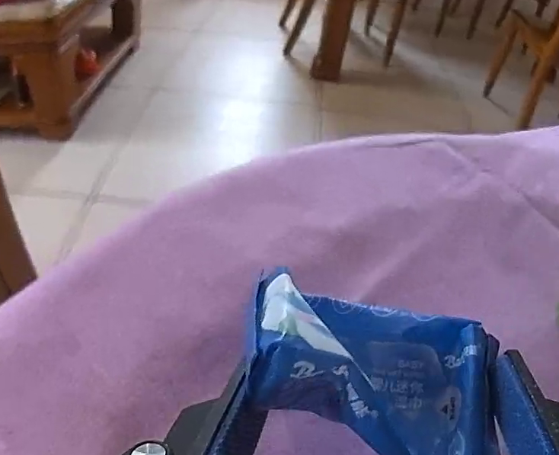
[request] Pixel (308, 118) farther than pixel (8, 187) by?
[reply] 0.38 meters
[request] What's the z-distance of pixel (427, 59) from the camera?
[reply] 2.28 meters
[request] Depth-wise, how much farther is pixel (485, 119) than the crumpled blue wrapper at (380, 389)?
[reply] 1.78 meters
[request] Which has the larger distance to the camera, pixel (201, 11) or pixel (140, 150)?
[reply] Pixel (201, 11)
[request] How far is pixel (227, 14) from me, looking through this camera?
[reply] 2.45 meters
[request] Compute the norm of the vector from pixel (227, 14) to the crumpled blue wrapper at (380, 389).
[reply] 2.67 meters
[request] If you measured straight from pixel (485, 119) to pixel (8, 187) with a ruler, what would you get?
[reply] 1.89 meters
